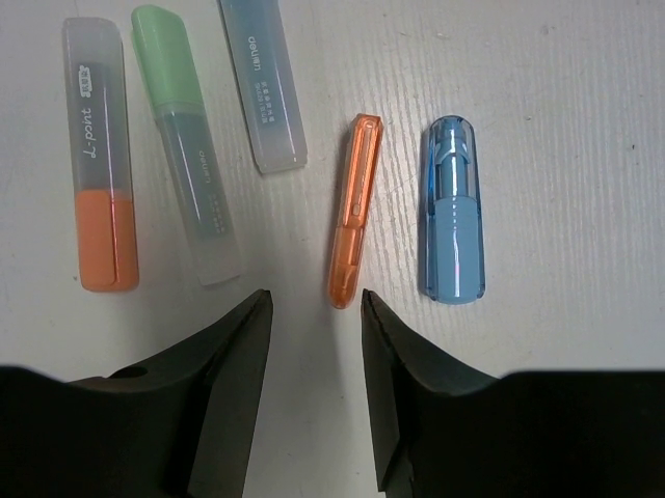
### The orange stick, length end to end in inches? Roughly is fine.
3

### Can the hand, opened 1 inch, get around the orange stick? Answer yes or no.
yes

